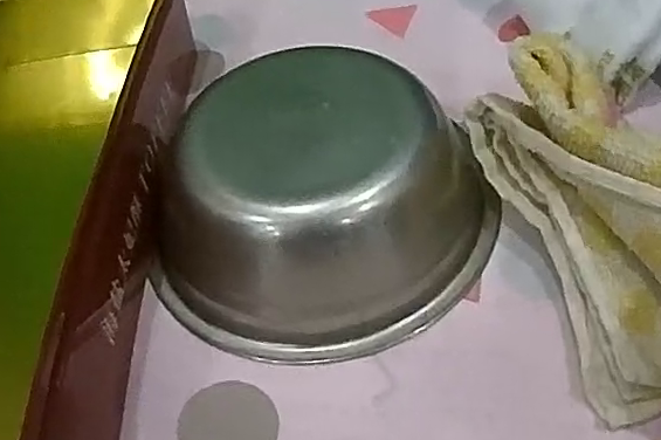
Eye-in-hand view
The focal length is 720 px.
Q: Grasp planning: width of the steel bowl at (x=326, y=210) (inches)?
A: 4.5 in
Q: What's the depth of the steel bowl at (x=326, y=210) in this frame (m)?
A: 0.211 m
